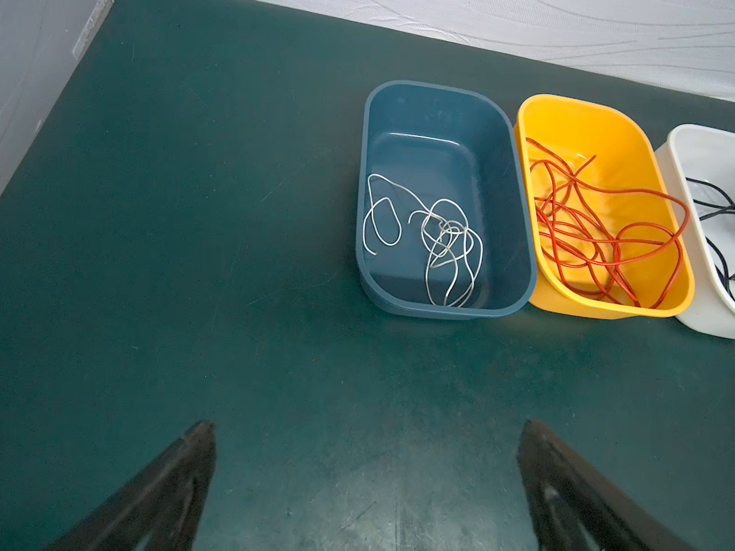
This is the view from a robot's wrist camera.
Relative to the camera, point [417, 357] is deeper than point [546, 492] by 8.6 inches.
The camera's distance to point [228, 289] comes out to 11.8 inches.
The image puts point [257, 126] at a depth of 14.5 inches.
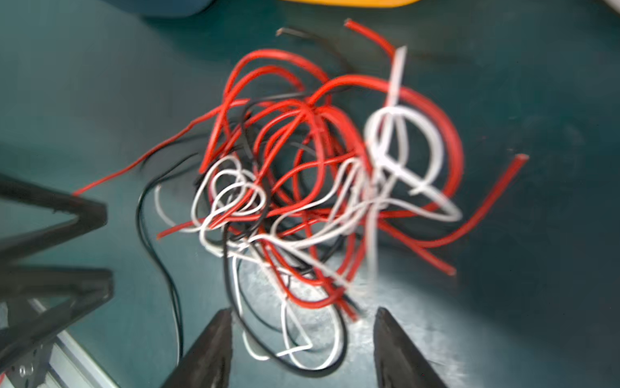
Relative to the camera, point [8, 314] is deeper than point [165, 331] by 3.1 inches.
The camera's distance to point [207, 286] comes out to 8.2 inches.
The image puts point [535, 24] at a depth of 5.2 inches.
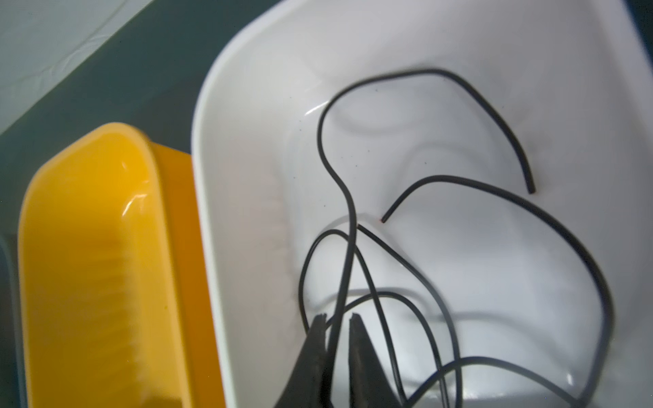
Relative to the camera, point [81, 258] is deeper than point [252, 71] by 3.1 inches.
The camera's distance to point [447, 14] comes out to 4.2 inches.
The image puts point [590, 363] at a depth of 4.0 inches.
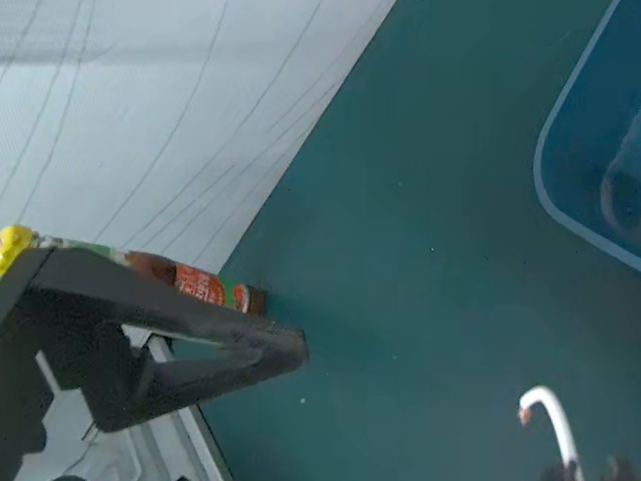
The camera's distance to point [285, 349] comes out to 10.1 inches.
The image puts point [425, 205] at a depth of 21.5 inches.
